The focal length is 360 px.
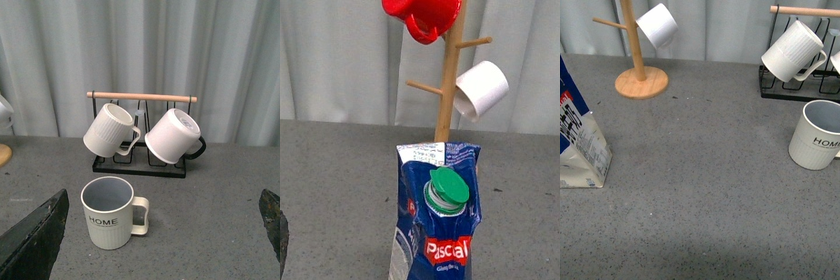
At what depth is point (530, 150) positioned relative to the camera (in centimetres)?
67.9

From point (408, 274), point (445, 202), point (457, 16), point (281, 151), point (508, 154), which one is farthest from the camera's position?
point (508, 154)

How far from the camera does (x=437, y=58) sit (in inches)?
24.91

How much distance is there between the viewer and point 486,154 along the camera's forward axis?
2.143ft

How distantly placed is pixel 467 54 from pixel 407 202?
0.421 metres

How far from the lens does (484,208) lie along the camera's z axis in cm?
52.8

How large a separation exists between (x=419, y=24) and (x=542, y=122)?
39.1cm

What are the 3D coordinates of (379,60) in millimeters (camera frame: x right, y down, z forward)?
(-72, -140, 648)

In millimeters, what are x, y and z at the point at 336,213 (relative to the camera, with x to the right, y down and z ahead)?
(-115, 101, 492)

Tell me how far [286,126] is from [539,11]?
49.3 cm

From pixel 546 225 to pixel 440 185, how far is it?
1.036 feet

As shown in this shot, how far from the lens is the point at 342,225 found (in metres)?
0.473

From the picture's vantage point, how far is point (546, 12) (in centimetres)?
62.0

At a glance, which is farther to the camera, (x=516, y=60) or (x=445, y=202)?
(x=516, y=60)

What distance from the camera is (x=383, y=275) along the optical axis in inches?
16.13

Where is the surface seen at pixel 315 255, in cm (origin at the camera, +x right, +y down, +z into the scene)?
(-12.7, 13.9, 42.6)

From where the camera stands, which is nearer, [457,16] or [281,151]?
[457,16]

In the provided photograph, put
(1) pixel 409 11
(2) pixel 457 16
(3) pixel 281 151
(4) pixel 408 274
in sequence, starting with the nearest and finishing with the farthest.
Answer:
(4) pixel 408 274 → (1) pixel 409 11 → (2) pixel 457 16 → (3) pixel 281 151

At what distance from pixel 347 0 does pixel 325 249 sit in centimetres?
39.6

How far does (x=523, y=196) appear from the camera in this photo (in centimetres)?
56.0

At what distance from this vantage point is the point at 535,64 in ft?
2.186

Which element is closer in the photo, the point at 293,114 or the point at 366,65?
the point at 366,65

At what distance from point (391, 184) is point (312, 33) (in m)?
0.301
